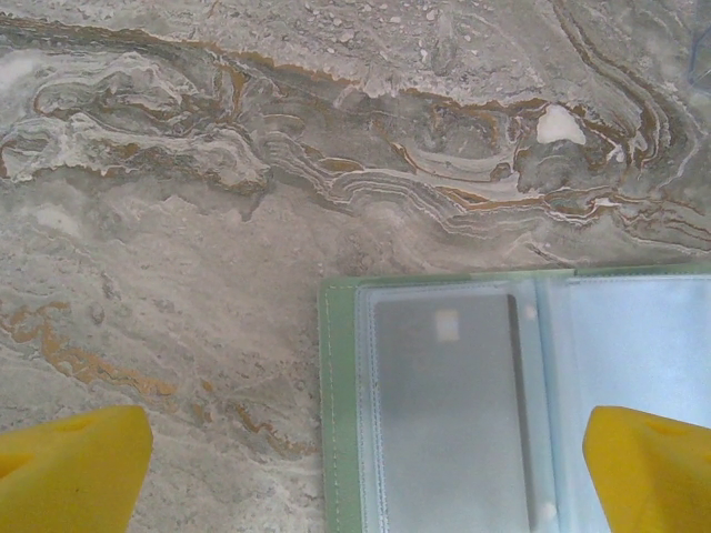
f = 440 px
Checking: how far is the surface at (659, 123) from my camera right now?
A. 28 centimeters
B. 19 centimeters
B.
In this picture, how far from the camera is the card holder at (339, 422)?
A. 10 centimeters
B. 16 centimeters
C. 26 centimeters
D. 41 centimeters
B.
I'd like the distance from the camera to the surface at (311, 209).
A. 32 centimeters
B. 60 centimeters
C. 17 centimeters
C.
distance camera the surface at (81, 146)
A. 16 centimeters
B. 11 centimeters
A.
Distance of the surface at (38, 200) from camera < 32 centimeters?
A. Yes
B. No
A.
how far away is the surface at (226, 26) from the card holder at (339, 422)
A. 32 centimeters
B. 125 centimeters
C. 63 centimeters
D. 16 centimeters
D.
